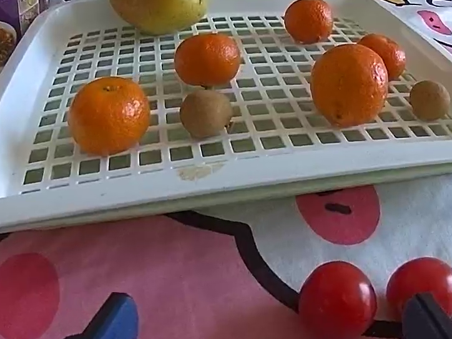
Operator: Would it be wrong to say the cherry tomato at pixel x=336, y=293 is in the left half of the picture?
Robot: yes
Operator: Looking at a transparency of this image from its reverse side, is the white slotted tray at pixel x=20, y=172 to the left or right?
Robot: right
